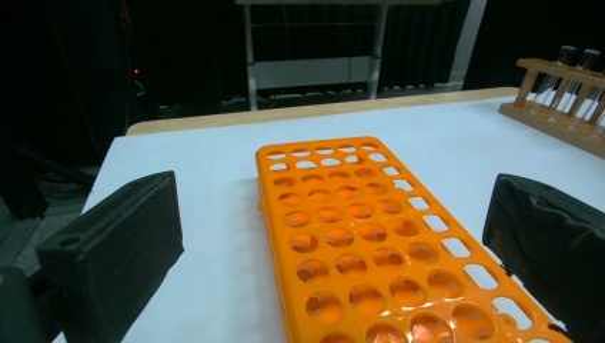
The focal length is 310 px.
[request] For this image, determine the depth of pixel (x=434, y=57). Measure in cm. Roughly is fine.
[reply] Along the camera's viewing axis, pixel (x=434, y=57) is 249 cm out.
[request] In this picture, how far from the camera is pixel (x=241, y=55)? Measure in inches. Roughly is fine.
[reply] The depth of pixel (x=241, y=55) is 81 in.
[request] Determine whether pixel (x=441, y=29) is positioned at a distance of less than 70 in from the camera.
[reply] No
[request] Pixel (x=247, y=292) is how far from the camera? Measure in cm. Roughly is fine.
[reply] The depth of pixel (x=247, y=292) is 22 cm.
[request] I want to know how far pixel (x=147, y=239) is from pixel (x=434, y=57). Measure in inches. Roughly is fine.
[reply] distance from pixel (x=147, y=239) to pixel (x=434, y=57) is roughly 111 in
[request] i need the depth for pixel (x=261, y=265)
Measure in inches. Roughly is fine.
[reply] Pixel (x=261, y=265) sits 9 in from the camera.
